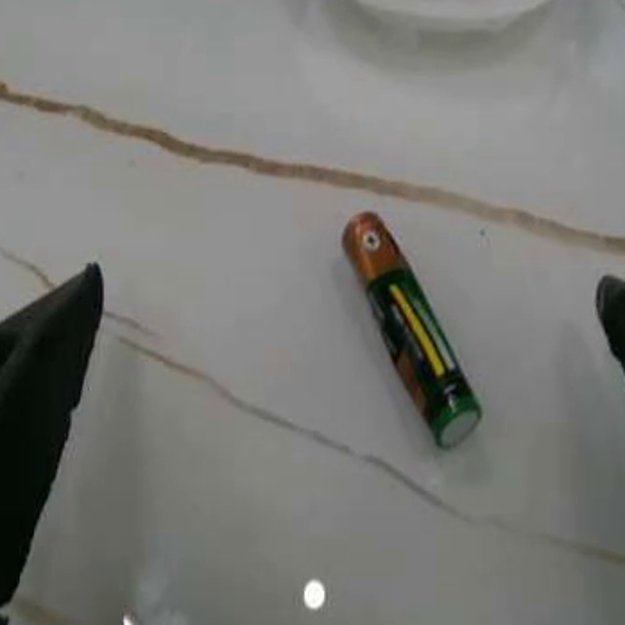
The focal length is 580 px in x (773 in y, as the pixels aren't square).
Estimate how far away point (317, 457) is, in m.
0.112
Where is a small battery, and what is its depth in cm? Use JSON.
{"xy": [414, 330], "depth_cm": 11.5}
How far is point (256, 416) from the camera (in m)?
0.118
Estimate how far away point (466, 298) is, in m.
0.131
